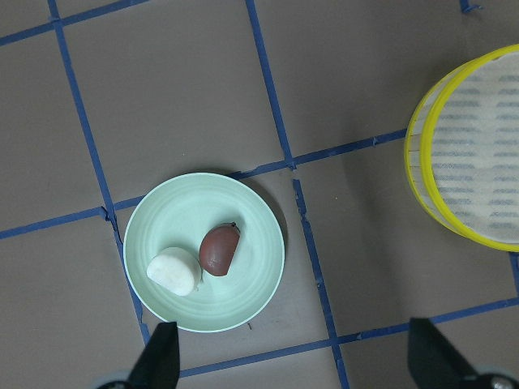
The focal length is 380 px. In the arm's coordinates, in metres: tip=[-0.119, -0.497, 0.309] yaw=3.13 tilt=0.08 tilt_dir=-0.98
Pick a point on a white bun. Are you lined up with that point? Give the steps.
White bun: pixel (175, 271)
Going straight down, the gripper lands at: (285, 229)
Gap right in the picture: about -0.134 m
Gap up in the picture: about -0.046 m
Picture right, in the arm's axes = (cos(yaw), sin(yaw)) = (cos(3.13), sin(3.13)) = (-1.000, 0.012)
Picture up, in the arm's axes = (-sin(yaw), cos(yaw)) = (-0.012, -1.000)
Move = gap right * picture right + gap up * picture up = -0.134 * (-1.000, 0.012) + (-0.046) * (-0.012, -1.000) = (0.135, 0.044) m
Goal = tip + move = (-0.119, -0.497) + (0.135, 0.044) = (0.016, -0.453) m
Length of the move = sqrt(0.135^2 + 0.044^2) = 0.142 m
Lined up (within 0.02 m)? 0.142 >= 0.02, so no
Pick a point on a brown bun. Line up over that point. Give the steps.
Brown bun: pixel (220, 249)
Going straight down, the gripper lands at: (285, 229)
Gap right in the picture: about -0.078 m
Gap up in the picture: about -0.018 m
Picture right, in the arm's axes = (cos(yaw), sin(yaw)) = (cos(3.13), sin(3.13)) = (-1.000, 0.012)
Picture up, in the arm's axes = (-sin(yaw), cos(yaw)) = (-0.012, -1.000)
Move = gap right * picture right + gap up * picture up = -0.078 * (-1.000, 0.012) + (-0.018) * (-0.012, -1.000) = (0.078, 0.017) m
Goal = tip + move = (-0.119, -0.497) + (0.078, 0.017) = (-0.041, -0.480) m
Length of the move = sqrt(0.078^2 + 0.017^2) = 0.080 m
Lined up before moving (within 0.02 m)? 0.080 >= 0.02, so no
